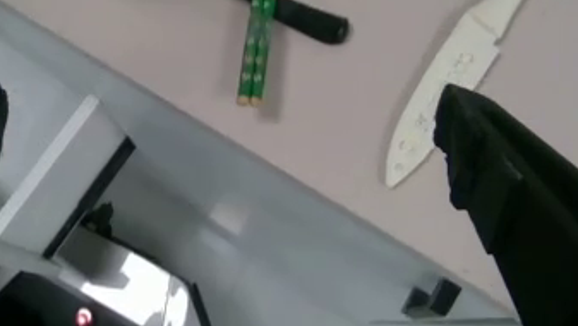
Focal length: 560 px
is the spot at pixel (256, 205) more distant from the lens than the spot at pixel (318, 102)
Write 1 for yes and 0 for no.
1

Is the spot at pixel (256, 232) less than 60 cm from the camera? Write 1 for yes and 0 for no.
0

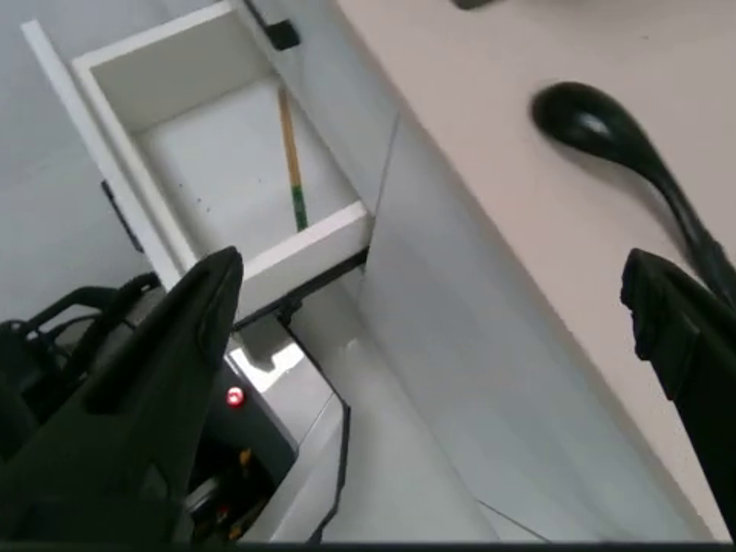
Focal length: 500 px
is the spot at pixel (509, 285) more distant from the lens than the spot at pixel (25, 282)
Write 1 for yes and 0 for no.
0

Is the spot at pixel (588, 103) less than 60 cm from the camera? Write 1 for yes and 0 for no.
1

